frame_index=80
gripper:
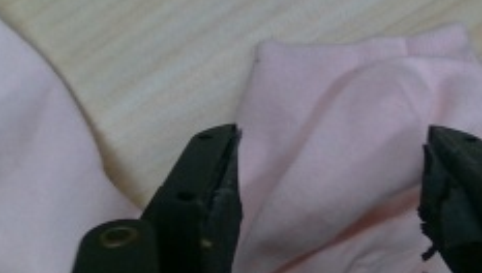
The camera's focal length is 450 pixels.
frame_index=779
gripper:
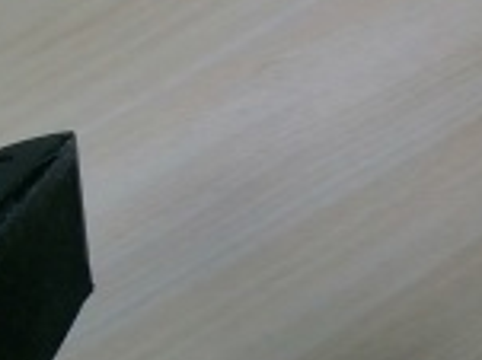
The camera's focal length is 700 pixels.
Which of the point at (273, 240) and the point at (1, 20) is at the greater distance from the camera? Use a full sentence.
From the camera's viewpoint, the farther of the point at (273, 240) and the point at (1, 20) is the point at (1, 20).

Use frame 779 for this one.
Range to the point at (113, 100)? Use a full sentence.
Relative to the camera, the point at (113, 100) sits at a depth of 19.5 centimetres.

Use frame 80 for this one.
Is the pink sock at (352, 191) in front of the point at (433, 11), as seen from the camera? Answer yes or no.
Yes

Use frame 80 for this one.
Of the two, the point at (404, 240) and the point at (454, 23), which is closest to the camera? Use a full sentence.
Measured from the camera, the closer of the point at (404, 240) and the point at (454, 23) is the point at (404, 240).

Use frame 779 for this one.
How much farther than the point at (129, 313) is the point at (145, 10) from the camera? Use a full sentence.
Along the viewing axis, the point at (145, 10) lies beyond the point at (129, 313) by 3.5 centimetres.

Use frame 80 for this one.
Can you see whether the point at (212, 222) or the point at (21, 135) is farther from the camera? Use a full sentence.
Given the point at (212, 222) and the point at (21, 135), the farther one from the lens is the point at (21, 135).

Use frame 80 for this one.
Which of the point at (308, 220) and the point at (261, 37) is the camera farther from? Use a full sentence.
Looking at the point at (308, 220) and the point at (261, 37), the one further back is the point at (261, 37).

